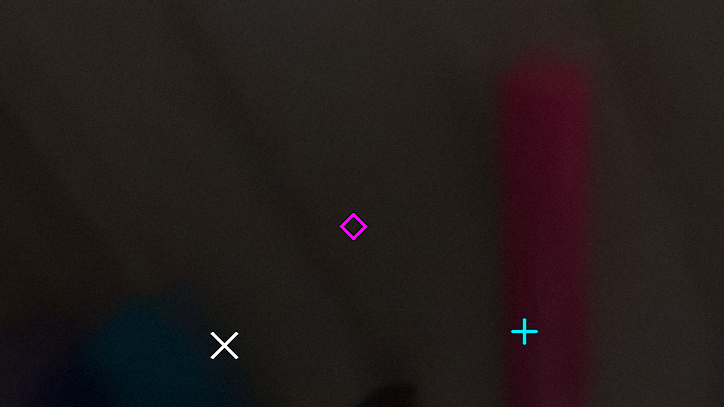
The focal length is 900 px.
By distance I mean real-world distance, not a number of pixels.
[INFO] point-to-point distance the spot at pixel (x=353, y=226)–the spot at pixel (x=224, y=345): 2.4 cm
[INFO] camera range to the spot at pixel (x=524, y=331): 10.0 cm
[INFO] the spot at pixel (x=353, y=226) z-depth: 10.4 cm
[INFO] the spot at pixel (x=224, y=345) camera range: 11.3 cm
